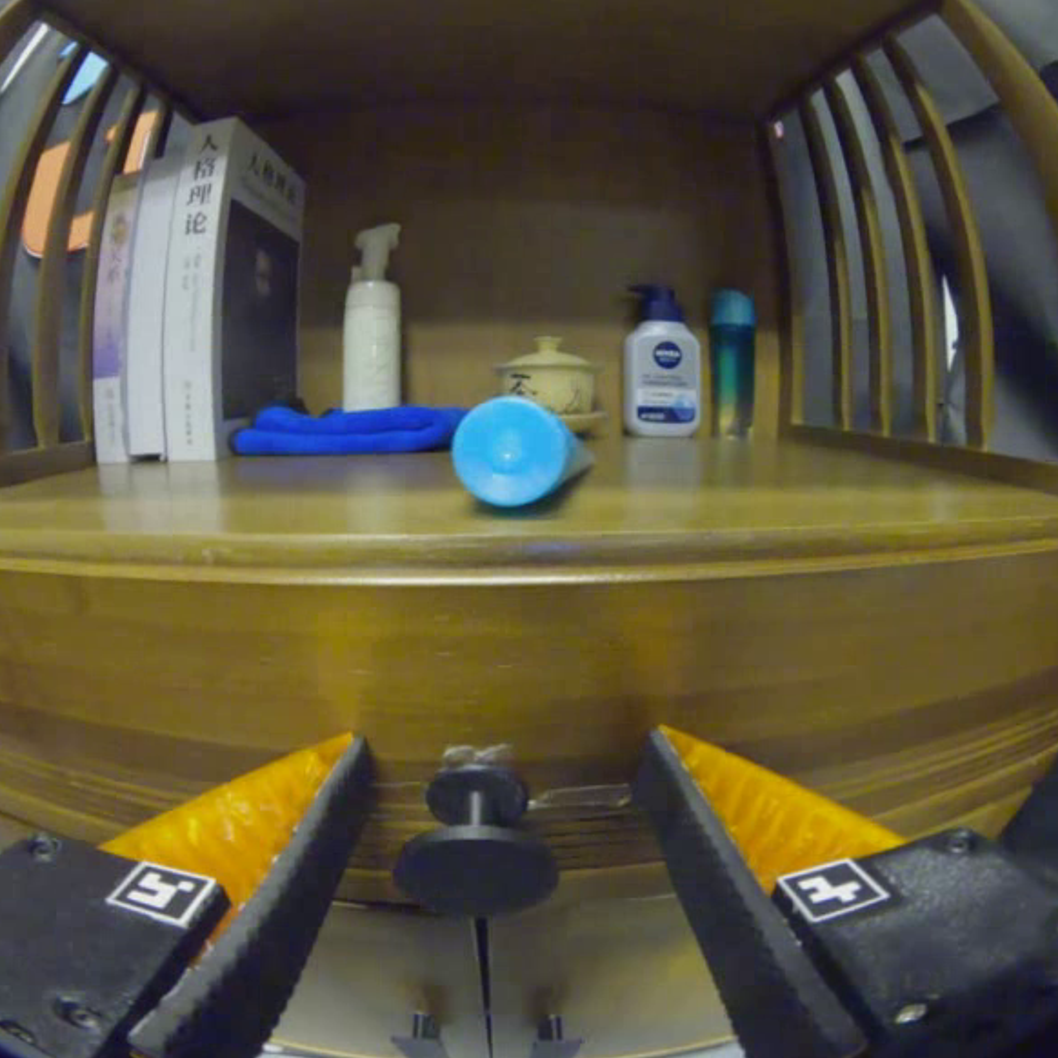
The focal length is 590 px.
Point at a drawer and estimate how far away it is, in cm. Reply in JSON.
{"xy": [493, 669], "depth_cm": 13.1}
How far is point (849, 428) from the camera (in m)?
0.368
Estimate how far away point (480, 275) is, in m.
0.442
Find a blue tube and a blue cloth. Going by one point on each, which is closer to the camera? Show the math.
Blue tube: pixel (513, 451), depth ≈ 15.8 cm
Blue cloth: pixel (348, 429), depth ≈ 33.3 cm
Depths: 15.8 < 33.3
Closer to the camera: blue tube
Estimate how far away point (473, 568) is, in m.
0.131
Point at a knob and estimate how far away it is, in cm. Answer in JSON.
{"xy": [477, 842], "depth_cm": 10.2}
